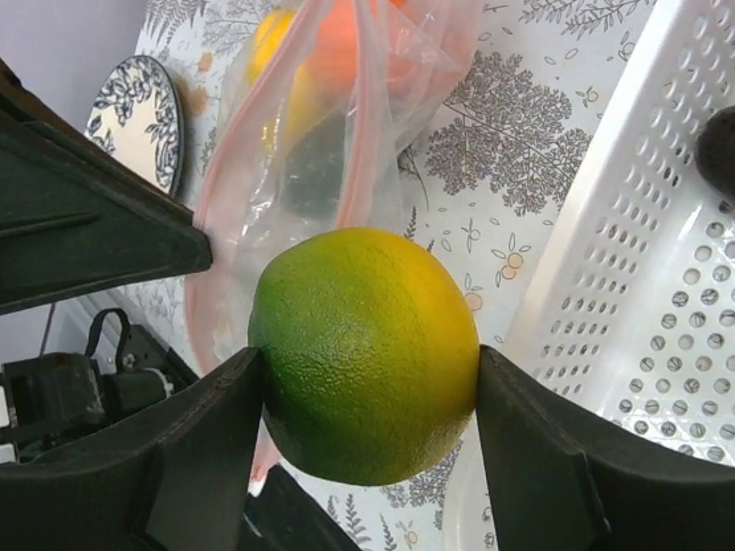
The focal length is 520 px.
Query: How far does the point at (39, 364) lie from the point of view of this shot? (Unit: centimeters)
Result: 42 centimeters.
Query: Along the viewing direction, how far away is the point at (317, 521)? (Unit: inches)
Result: 15 inches.
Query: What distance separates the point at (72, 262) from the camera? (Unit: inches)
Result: 7 inches.
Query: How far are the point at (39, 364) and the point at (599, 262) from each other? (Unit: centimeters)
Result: 42 centimeters.
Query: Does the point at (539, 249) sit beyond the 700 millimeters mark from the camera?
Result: No.
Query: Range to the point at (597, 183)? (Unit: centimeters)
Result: 20 centimeters.
